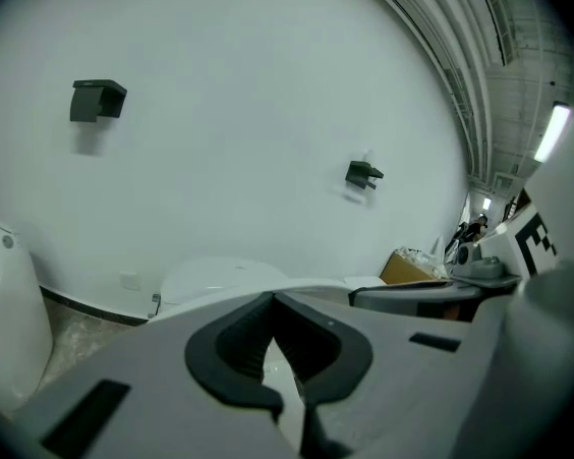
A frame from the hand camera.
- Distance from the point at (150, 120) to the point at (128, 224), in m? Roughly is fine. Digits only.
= 0.39
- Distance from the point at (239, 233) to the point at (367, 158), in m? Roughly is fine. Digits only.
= 0.73
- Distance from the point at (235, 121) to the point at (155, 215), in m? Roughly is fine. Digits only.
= 0.45
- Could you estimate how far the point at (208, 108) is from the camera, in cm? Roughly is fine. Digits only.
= 39
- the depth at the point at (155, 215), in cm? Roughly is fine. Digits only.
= 45
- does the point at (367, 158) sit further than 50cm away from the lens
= Yep
